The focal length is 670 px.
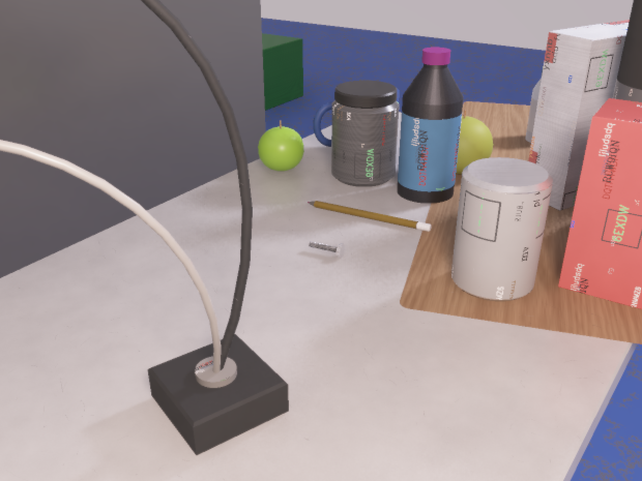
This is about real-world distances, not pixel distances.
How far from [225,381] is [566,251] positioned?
1.084 feet

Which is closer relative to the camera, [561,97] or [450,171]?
[561,97]

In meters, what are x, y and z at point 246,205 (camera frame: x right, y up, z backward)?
(-0.046, 0.022, -0.409)

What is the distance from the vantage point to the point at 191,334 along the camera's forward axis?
54.8 centimetres

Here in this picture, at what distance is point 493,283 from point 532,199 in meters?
0.083

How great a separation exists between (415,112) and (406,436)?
1.308 feet

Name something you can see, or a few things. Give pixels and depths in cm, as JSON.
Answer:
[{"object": "bolt", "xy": [330, 248], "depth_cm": 66.4}, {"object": "bottle", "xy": [430, 131], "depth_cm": 73.8}, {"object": "box", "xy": [639, 201], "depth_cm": 54.8}, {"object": "can", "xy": [500, 228], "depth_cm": 55.7}]

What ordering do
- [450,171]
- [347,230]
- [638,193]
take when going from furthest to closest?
[450,171] → [347,230] → [638,193]

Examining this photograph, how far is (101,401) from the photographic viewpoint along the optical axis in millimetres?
475

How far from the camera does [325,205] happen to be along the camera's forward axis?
0.758 m

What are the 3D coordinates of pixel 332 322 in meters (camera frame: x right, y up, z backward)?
(0.010, -0.069, -0.565)

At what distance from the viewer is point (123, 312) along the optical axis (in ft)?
1.891

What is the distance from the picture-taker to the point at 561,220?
0.738 m

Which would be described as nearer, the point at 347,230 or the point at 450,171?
the point at 347,230

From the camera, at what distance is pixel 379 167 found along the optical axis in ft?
2.651

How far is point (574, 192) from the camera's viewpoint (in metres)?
0.759

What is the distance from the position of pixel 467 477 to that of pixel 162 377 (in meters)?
0.212

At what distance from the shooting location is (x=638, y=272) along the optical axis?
572 mm
